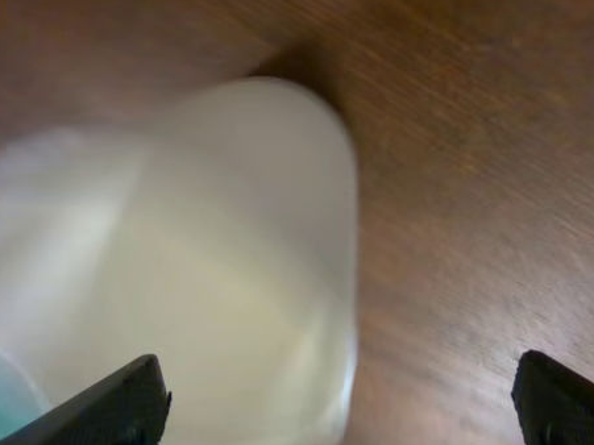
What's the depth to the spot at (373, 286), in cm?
16.2 cm

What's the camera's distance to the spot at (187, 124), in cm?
15.3 cm

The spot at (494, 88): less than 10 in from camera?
yes

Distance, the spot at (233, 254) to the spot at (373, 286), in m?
0.056 m

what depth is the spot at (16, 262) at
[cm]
20.8 cm

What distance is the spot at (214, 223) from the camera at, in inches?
6.6 in

